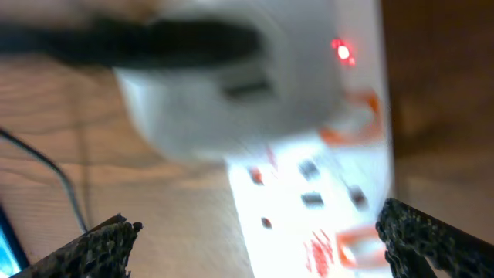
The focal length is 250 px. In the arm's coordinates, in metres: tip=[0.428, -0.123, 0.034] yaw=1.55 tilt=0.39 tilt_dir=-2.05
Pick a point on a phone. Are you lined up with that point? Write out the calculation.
Phone: pixel (14, 262)
Where the gripper would land: (261, 201)
Error right in the image ≈ -0.286 m
Error up in the image ≈ -0.143 m
Image right, in the arm's axes = (cos(yaw), sin(yaw)) = (cos(1.55), sin(1.55)) = (0.021, 1.000)
Image up, in the arm's axes = (-sin(yaw), cos(yaw)) = (-1.000, 0.021)
Move = error right · image right + error up · image up = -0.286 · (0.021, 1.000) + (-0.143) · (-1.000, 0.021) = (0.137, -0.289) m
Target = tip + move = (0.428, -0.123) + (0.137, -0.289) = (0.565, -0.412) m
Length of the move = √(0.137² + (-0.289)²) = 0.320 m
Lined up (within 0.02 m)? 0.320 ≥ 0.02, so no
